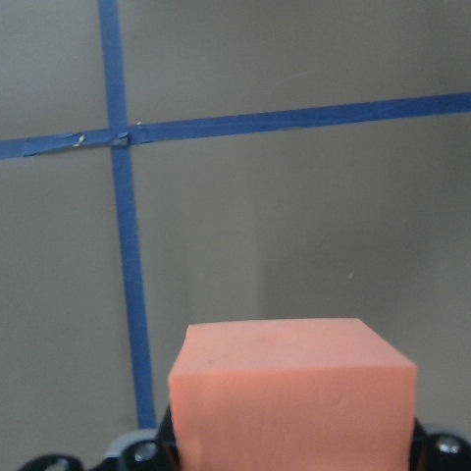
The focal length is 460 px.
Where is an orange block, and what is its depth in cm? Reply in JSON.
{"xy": [299, 394], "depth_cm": 10.6}
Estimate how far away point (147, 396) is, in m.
0.238
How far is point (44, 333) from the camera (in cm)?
23.9
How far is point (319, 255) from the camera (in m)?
0.236
